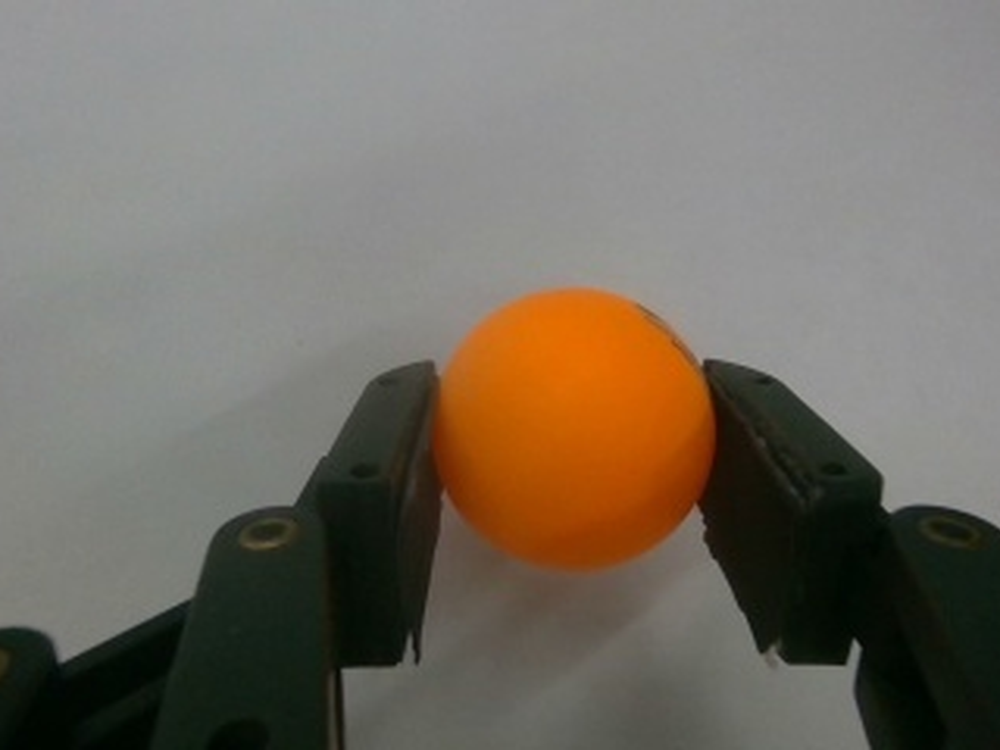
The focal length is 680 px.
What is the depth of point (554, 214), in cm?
16.4
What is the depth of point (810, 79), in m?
0.201
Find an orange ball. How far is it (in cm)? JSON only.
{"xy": [573, 420], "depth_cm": 7.0}
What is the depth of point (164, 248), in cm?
14.7
